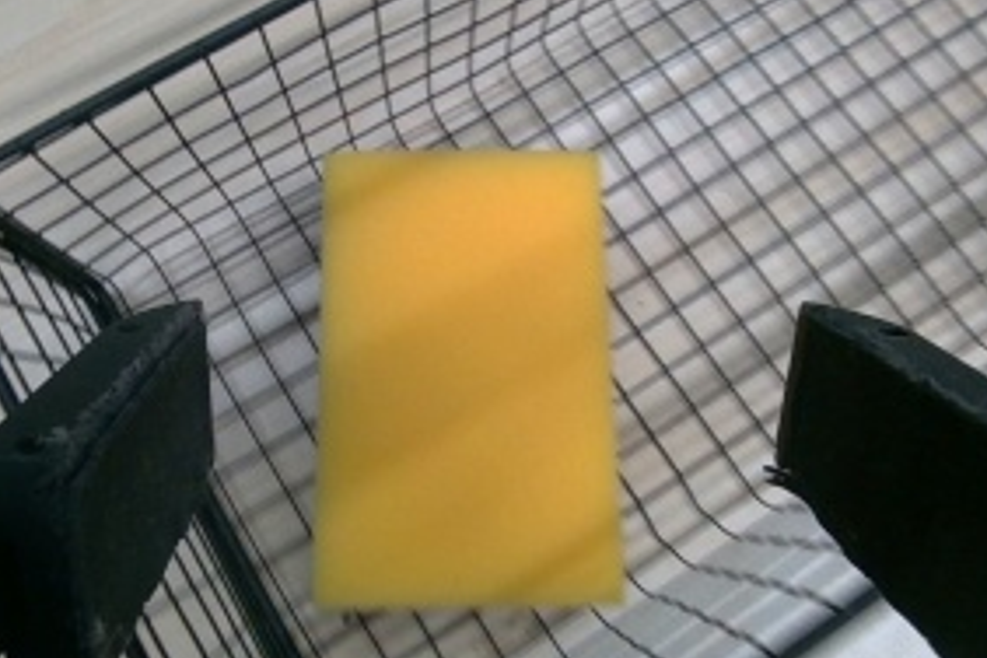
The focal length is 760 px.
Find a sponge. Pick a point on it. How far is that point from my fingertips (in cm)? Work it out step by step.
Where the fingertips would meet: at (499, 337), depth ~ 11.2 cm
Sponge: at (470, 383), depth ~ 17.3 cm
Forward = object depth - fingertip depth = 17.3 - 11.2 = 6.1 cm
Right of the fingertips ~ -0.1 cm
Down from the fingertips ~ 1.4 cm
Distance = sqrt(forward**2 + right**2 + down**2) = sqrt(6.1**2 + (-0.1)**2 + 1.4**2) = 6.3 cm
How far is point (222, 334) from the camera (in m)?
0.21
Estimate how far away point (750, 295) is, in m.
0.21
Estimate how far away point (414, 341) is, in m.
0.17
